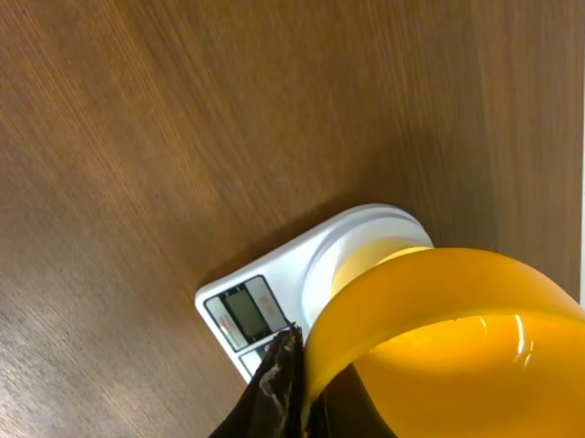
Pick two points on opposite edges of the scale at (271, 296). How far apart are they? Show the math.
Physical size ≈ 20.2 cm
Opposite edges: (217, 340), (396, 208)
Apparent size = √((396 - 217)² + (340 - 208)²) = 222 px
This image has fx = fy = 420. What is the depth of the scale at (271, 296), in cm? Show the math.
Depth = focal length · physical size / apparent size = 420 · 20.2 / 222 = 38.2 cm
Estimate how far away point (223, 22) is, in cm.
29.5
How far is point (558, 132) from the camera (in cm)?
48.8
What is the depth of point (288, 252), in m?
0.360
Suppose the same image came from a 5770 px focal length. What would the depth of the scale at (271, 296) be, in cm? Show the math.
Depth = focal length · physical size / apparent size = 5770 · 20.2 / 222 = 525.0 cm
